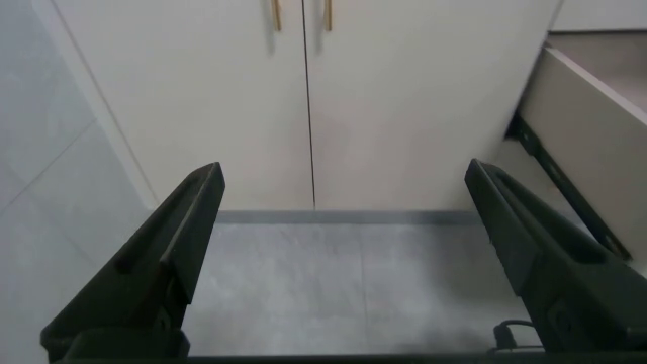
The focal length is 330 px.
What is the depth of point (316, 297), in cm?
82.8
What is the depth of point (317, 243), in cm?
95.7
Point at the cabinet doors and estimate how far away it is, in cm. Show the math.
Pixel: (404, 102)
Endpoints: (310, 105), (516, 105)
Span in pixels = 516 - 310 = 206 px
Real span ~ 40.6 cm
Distance from the camera = focal length * real span / span in pixels = 330 * 40.6 / 206 = 65.0 cm
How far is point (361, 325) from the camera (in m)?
0.770
